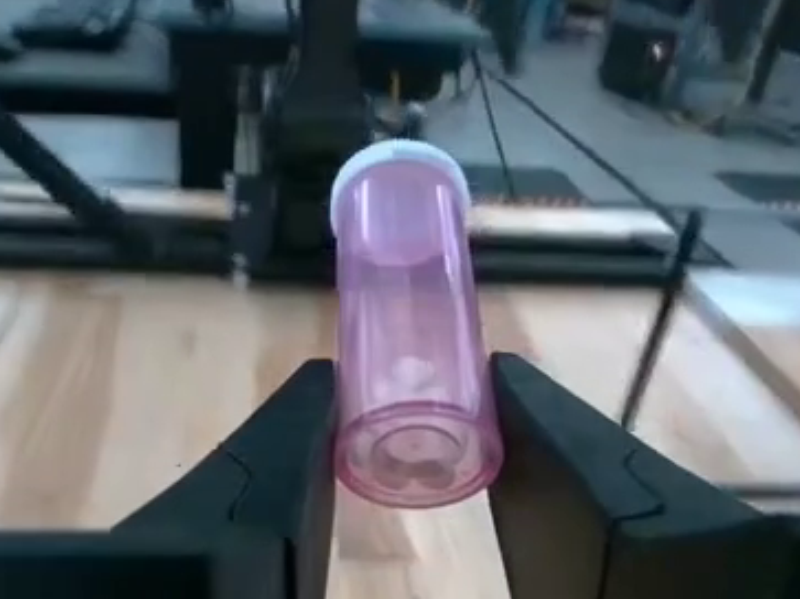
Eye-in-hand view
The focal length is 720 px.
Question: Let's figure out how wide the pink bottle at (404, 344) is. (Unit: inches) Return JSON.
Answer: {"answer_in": 0.8}

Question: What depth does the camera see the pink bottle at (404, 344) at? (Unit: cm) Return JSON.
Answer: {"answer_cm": 10.0}

